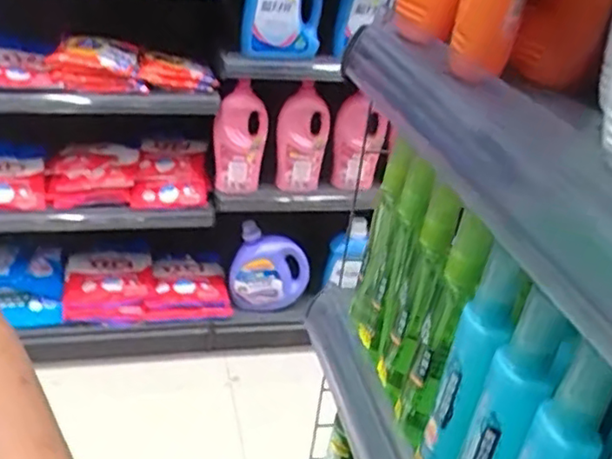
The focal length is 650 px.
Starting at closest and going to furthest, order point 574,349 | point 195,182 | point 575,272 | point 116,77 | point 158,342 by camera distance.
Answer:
point 575,272 → point 574,349 → point 116,77 → point 195,182 → point 158,342

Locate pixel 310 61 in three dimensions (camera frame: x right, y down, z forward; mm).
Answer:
(11, -396, 1531)

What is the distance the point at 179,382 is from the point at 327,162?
0.816 meters

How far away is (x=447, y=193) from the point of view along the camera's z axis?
38.2 cm

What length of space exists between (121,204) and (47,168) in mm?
224

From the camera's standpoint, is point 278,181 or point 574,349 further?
point 278,181

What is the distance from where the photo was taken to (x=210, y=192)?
1.754m

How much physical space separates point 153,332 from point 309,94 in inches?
33.41

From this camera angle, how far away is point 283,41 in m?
1.485

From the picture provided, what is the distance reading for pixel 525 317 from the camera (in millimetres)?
328

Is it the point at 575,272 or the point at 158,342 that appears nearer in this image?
the point at 575,272

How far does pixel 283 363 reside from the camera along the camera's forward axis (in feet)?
6.117

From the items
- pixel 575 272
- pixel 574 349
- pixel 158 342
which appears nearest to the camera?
pixel 575 272

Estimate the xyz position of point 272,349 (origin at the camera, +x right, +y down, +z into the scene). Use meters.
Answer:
(-0.099, 0.354, 1.907)

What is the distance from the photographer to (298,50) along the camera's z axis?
4.900 feet

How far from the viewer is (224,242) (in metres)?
1.917

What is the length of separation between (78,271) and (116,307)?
0.495 ft

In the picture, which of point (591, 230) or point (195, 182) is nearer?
point (591, 230)

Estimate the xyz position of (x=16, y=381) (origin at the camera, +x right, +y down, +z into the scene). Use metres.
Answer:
(-0.159, 0.083, 0.349)

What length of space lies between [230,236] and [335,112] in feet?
1.632

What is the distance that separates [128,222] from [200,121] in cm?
32.5

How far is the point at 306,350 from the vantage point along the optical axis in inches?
72.82

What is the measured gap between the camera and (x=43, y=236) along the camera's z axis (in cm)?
188.4
